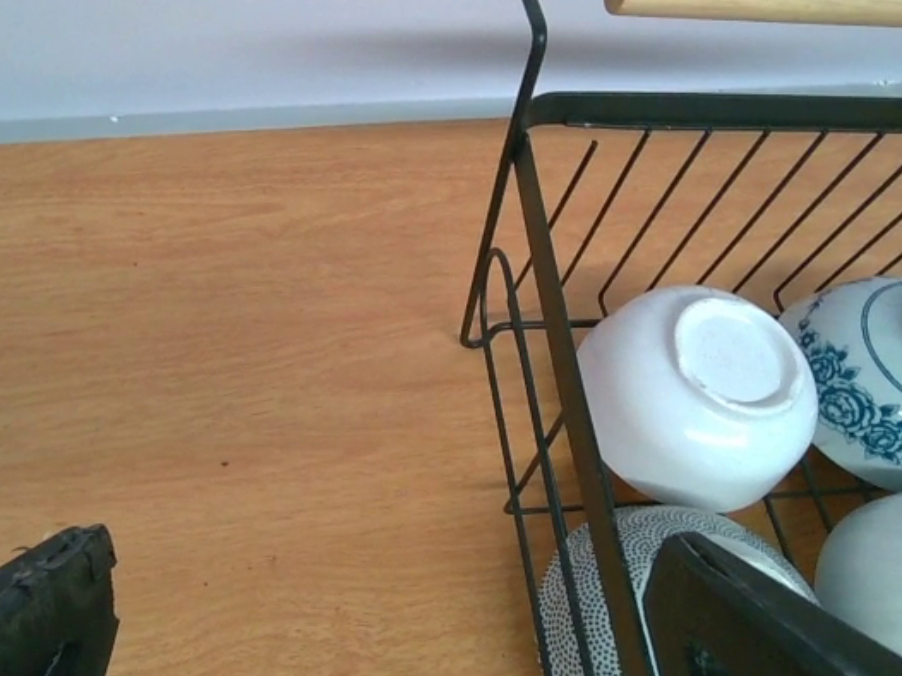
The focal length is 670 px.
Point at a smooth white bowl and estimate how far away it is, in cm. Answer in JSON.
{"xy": [700, 395], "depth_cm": 28.1}
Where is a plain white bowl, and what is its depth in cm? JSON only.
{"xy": [871, 580], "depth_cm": 26.9}
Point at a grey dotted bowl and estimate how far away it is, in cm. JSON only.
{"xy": [643, 525], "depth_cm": 26.2}
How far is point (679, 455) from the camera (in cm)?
28.1
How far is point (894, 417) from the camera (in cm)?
30.0
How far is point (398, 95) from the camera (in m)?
0.48
